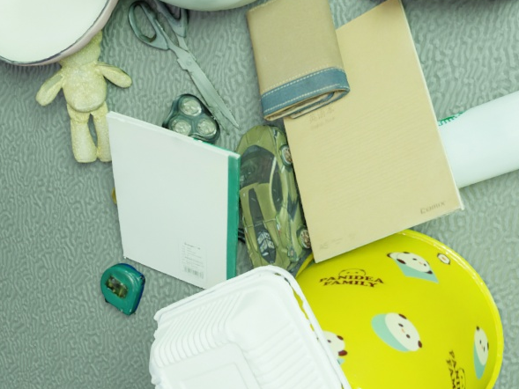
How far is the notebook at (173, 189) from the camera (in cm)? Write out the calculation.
Opposite edges: (110, 112), (233, 276)
Real span ≈ 21.9 cm
Span in the image = sqrt((233 - 110)^2 + (276 - 112)^2) = 205 px
Focal length ≈ 810 px
Distance = focal length * real span / span in the image = 810 * 21.9 / 205 = 86.5 cm
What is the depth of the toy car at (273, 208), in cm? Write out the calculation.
Opposite edges: (258, 125), (291, 274)
Real span ≈ 15.5 cm
Span in the image = sqrt((291 - 258)^2 + (274 - 125)^2) = 153 px
Distance = focal length * real span / span in the image = 810 * 15.5 / 153 = 82.1 cm
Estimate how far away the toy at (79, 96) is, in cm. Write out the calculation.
Opposite edges: (52, 75), (110, 161)
Real span ≈ 11.5 cm
Span in the image = sqrt((110 - 52)^2 + (161 - 75)^2) = 104 px
Distance = focal length * real span / span in the image = 810 * 11.5 / 104 = 89.6 cm
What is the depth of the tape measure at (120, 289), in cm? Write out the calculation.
Opposite edges: (125, 263), (125, 314)
Real span ≈ 6.2 cm
Span in the image = 314 - 263 = 51 px
Distance = focal length * real span / span in the image = 810 * 6.2 / 51 = 98.5 cm
